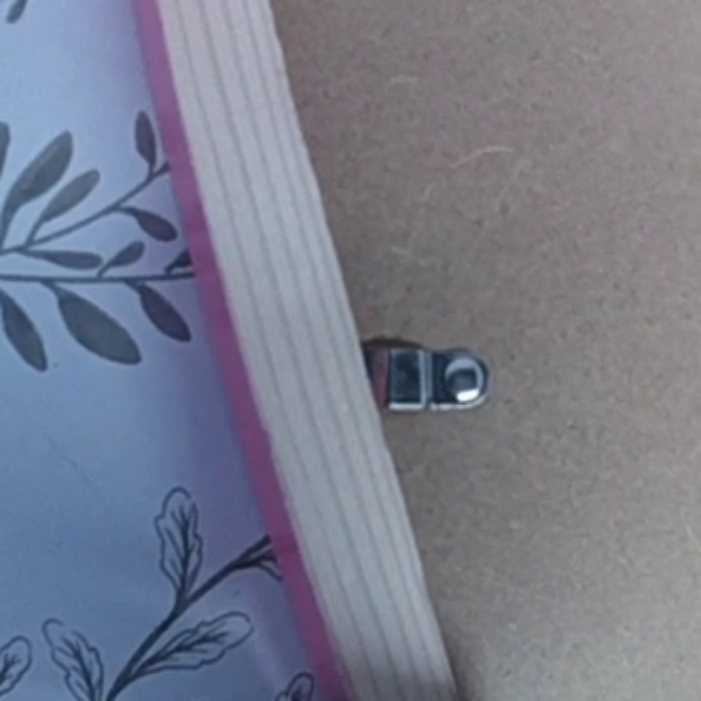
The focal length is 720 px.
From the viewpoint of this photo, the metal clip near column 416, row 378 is 3.9 in away.
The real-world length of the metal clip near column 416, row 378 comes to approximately 0.7 in.
